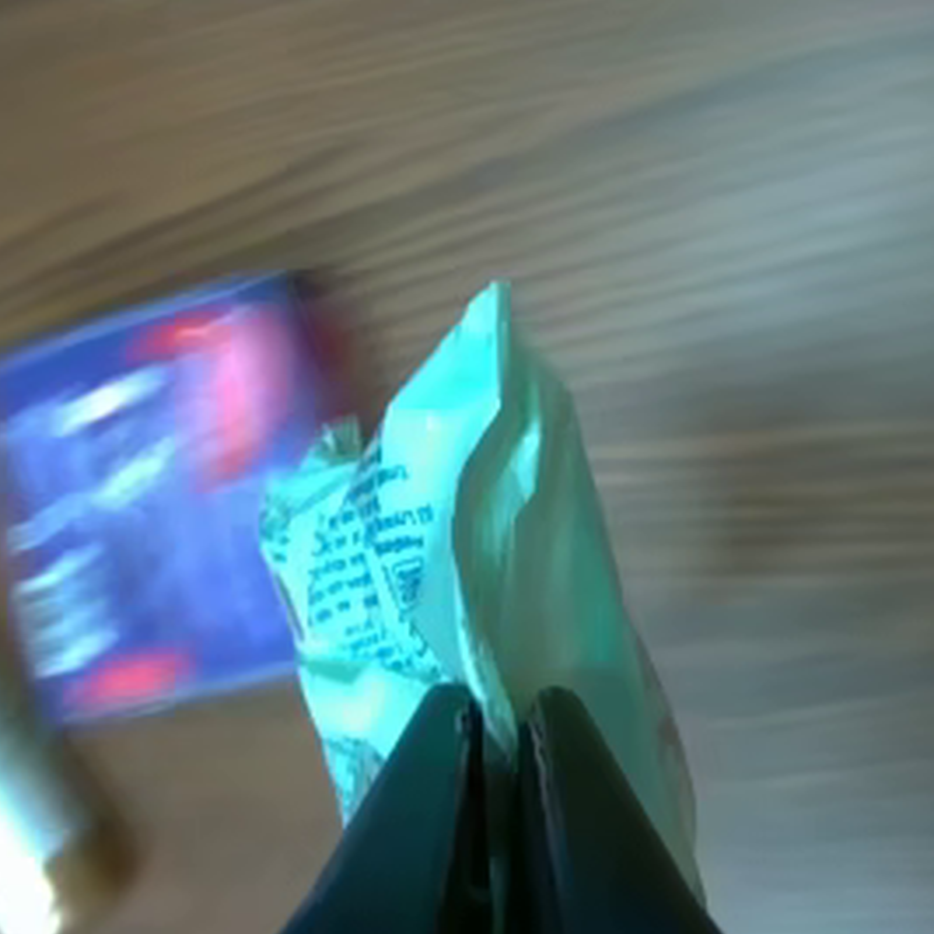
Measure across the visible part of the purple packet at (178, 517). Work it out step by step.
Actual size ≈ 12.6 cm
Opposite edges: (131, 312), (219, 690)
Size in pixels = √((219 - 131)² + (690 - 312)²) = 388 px
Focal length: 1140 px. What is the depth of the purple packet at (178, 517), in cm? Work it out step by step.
Depth = focal length × actual size / size in pixels = 1140 × 12.6 / 388 = 37.0 cm
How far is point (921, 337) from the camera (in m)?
0.352
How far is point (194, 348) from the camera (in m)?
0.362
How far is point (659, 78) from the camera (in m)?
0.377
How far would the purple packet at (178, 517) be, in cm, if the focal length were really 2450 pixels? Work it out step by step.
Depth = focal length × actual size / size in pixels = 2450 × 12.6 / 388 = 79.6 cm
